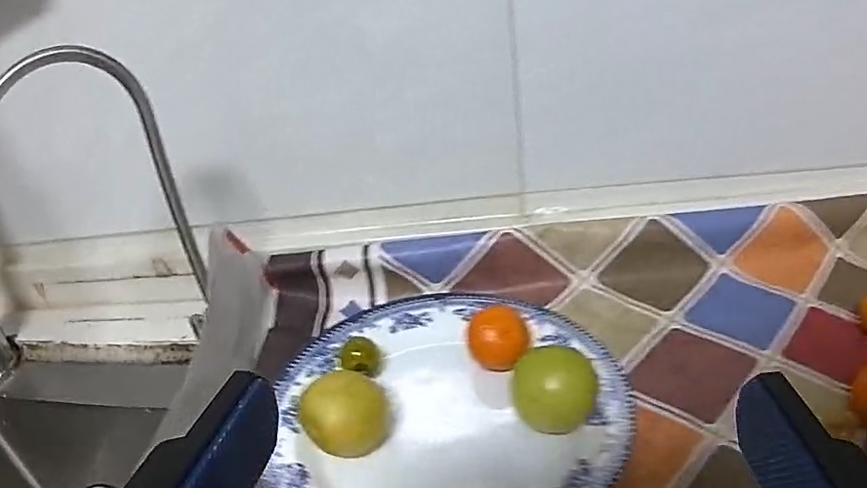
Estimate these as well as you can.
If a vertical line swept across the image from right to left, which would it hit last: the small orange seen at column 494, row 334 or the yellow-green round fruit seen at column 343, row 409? the yellow-green round fruit
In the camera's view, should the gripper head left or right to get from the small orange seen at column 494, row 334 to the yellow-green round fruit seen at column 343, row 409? left
